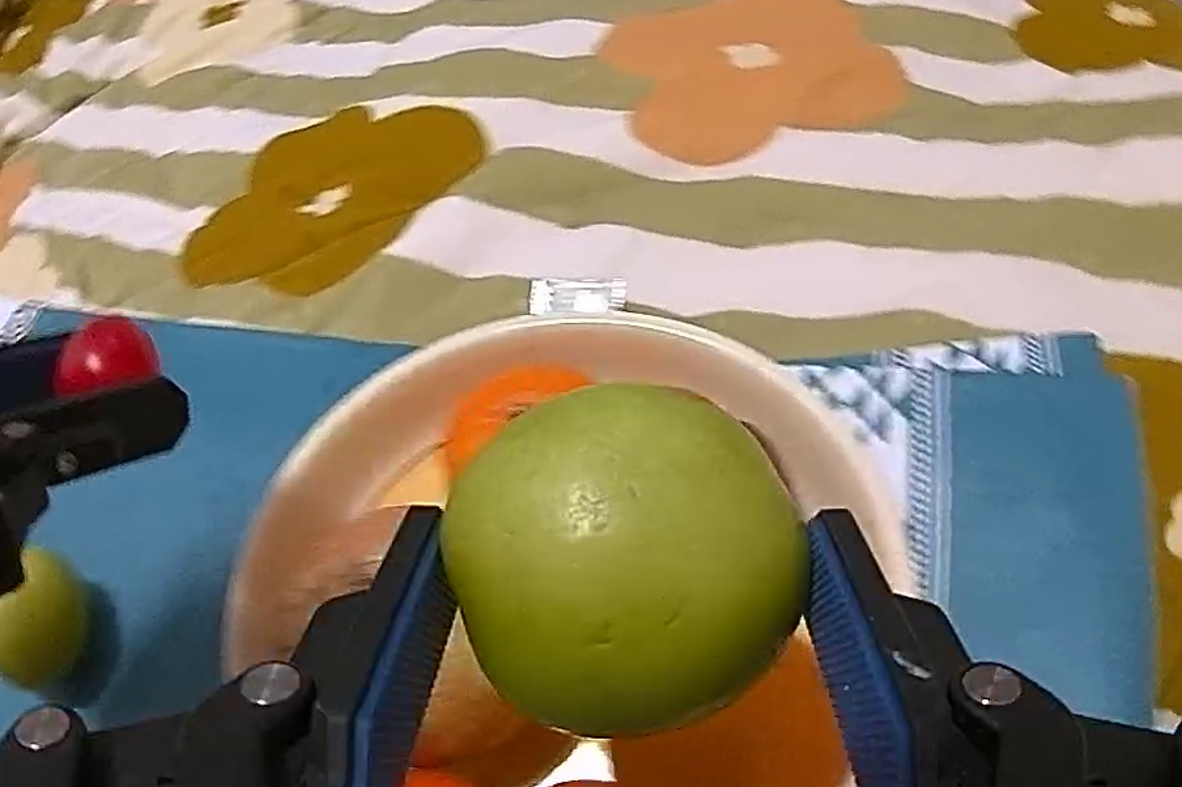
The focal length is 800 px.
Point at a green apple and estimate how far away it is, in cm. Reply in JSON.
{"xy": [625, 556], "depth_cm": 9.8}
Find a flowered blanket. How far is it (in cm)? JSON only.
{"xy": [829, 107], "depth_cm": 66.6}
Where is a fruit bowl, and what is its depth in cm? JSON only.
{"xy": [364, 456], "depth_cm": 26.1}
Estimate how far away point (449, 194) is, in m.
0.650
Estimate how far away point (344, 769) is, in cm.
6.4
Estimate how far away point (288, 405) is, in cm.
31.0
